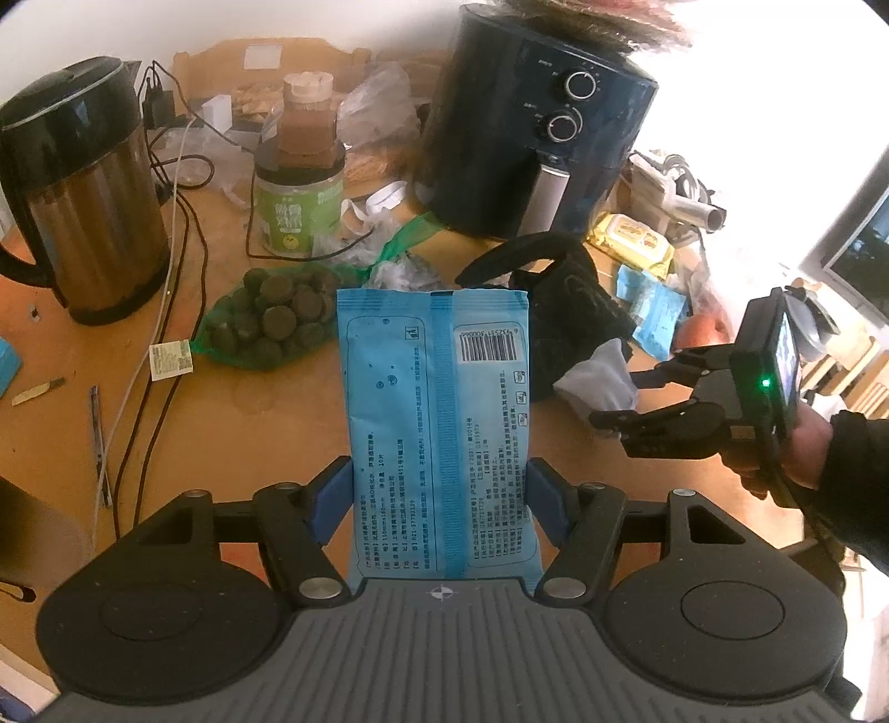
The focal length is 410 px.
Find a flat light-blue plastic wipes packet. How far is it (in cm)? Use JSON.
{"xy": [438, 423], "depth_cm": 14.2}
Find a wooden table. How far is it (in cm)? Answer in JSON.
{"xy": [265, 433], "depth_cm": 33.0}
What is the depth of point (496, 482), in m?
0.14
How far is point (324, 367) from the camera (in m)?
0.38
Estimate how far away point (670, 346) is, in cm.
50.2
